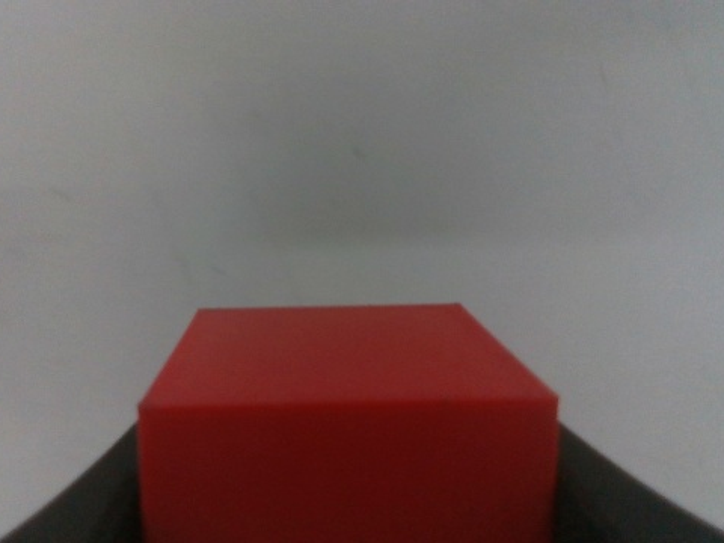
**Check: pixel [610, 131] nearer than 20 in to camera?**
Yes.

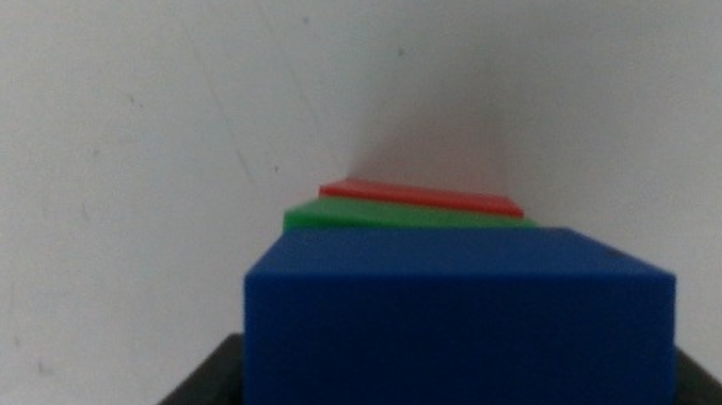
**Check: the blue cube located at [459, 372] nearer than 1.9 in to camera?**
No.

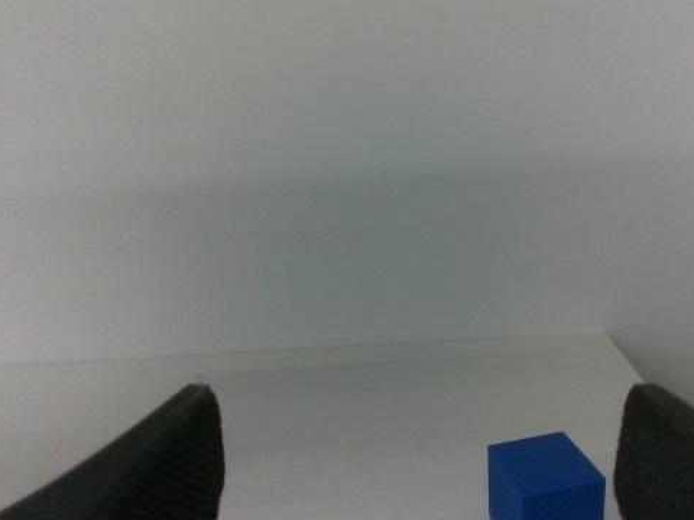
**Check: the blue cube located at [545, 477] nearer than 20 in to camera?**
Yes.

